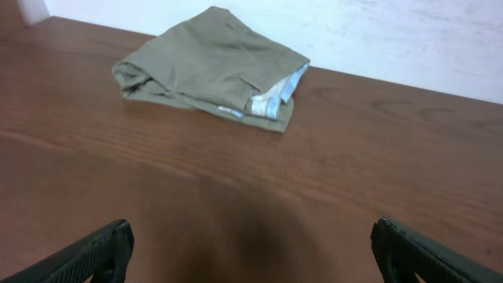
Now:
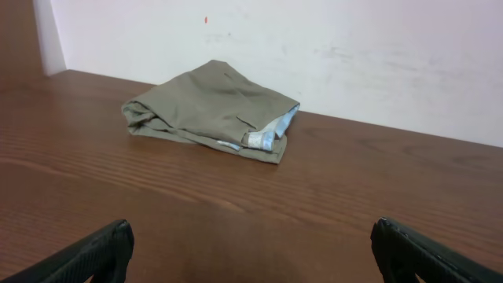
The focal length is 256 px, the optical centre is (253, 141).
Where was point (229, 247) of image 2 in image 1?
[230, 228]
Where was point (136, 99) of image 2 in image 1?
[127, 59]
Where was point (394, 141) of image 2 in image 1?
[411, 103]
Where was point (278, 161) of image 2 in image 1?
[283, 130]
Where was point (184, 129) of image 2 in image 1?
[182, 93]
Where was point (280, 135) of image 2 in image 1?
[287, 100]
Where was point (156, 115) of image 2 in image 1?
[150, 78]
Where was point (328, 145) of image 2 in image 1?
[339, 108]
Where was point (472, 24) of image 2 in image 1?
out of view
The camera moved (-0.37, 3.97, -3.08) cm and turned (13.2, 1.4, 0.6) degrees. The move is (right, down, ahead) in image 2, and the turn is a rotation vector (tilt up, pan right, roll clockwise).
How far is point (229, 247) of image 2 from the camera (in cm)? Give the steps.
In image 1: (230, 228)
Lens distortion: small
Corrected for the turn = (230, 228) rotated by (-13.2, -1.4, -0.6) degrees = (222, 301)
Shift in y = 301 − 247 = 54 px
Pixels from centre = 301 − 141 = 160 px
Depth = (focal length × move down − pixels from centre × move ahead) / shift = (256 × 3.97 − 160 × (-3.08)) / 54 = (1016.32 − (-492.8)) / 54 = 1509.12 / 54 = 27.9 cm
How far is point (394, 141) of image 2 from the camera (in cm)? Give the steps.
In image 1: (411, 103)
Lens distortion: small
Corrected for the turn = (411, 103) rotated by (-13.2, -1.4, -0.6) degrees = (401, 161)
Shift in y = 161 − 141 = 20 px
Pixels from centre = 161 − 141 = 20 px
Depth = (focal length × move down − pixels from centre × move ahead) / shift = (256 × 3.97 − 20 × (-3.08)) / 20 = (1016.32 − (-61.6)) / 20 = 1077.92 / 20 = 53.9 cm
